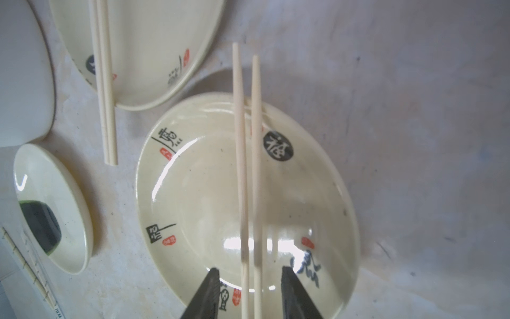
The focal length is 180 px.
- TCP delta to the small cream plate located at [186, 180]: 0.047 meters left, 0.025 meters up, 0.047 meters forward
